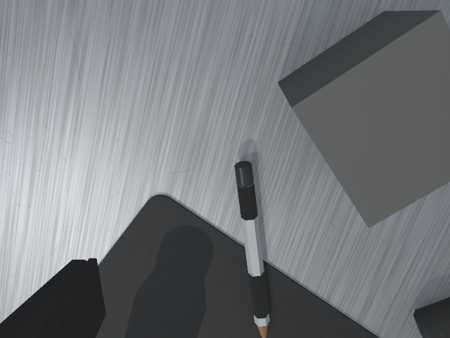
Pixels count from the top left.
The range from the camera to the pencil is 25 centimetres.
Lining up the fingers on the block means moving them 5 centimetres right and 2 centimetres up.
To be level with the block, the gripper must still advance 8 centimetres.
